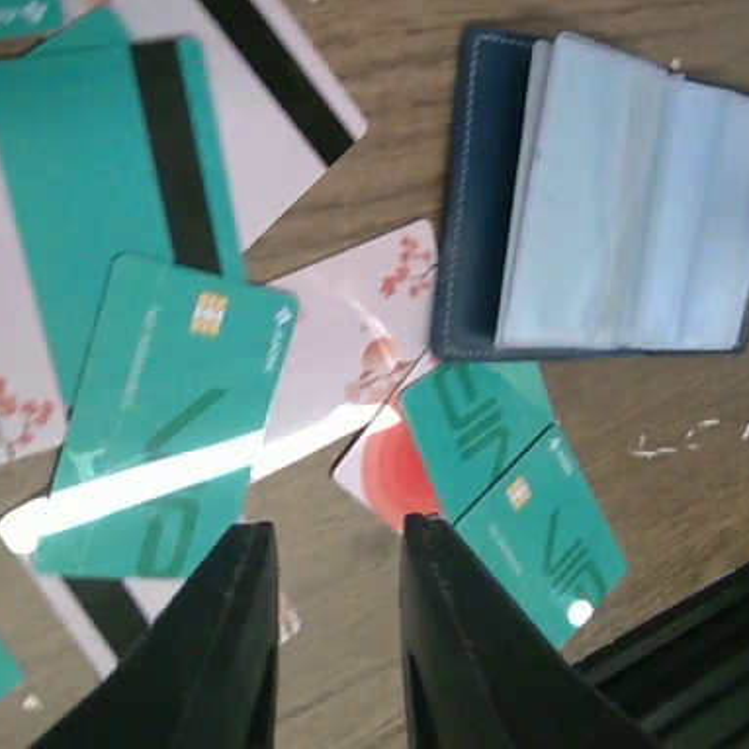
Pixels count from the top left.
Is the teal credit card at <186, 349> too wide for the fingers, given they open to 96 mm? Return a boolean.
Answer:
false
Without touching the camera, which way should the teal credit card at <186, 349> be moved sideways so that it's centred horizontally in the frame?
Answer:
right
